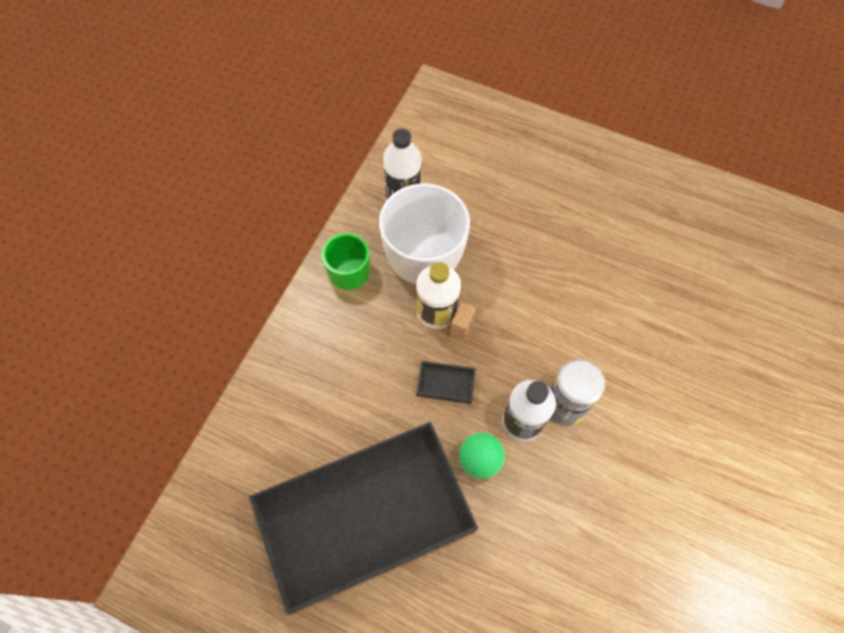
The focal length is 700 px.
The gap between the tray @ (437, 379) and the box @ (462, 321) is 1.8 inches.
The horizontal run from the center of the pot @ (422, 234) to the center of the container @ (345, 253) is 5.2 inches.
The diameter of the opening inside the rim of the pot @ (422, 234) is 5.3 inches.
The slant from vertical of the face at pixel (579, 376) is 90 degrees.
